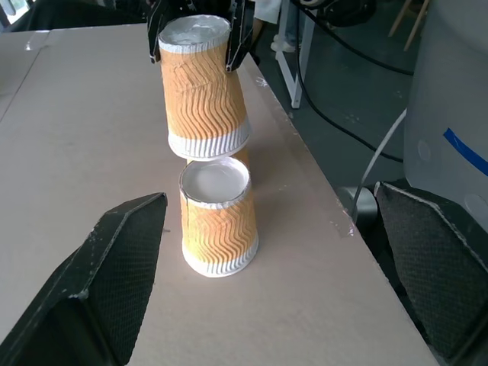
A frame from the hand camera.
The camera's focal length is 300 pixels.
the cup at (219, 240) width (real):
56 millimeters
